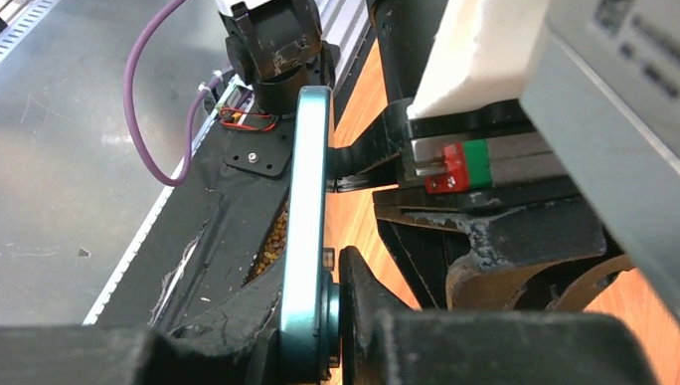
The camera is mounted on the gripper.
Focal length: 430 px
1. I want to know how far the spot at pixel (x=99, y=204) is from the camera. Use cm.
45.6cm
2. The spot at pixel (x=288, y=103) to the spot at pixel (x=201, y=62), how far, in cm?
16.9cm
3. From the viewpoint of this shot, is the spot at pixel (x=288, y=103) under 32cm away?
No
